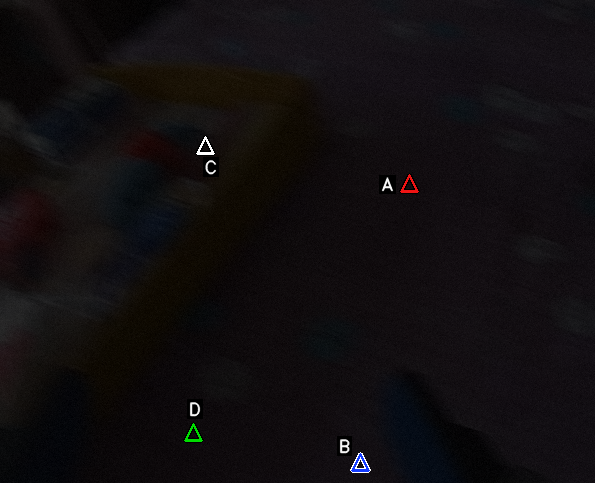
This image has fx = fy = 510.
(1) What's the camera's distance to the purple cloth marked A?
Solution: Roughly 11.1 inches from the viewpoint.
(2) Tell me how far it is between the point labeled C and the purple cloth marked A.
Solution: approx 5.2 inches
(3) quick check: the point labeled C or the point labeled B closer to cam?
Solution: Pretty sure it's the point labeled B.
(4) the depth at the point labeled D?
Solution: It's about 8.5 inches away.
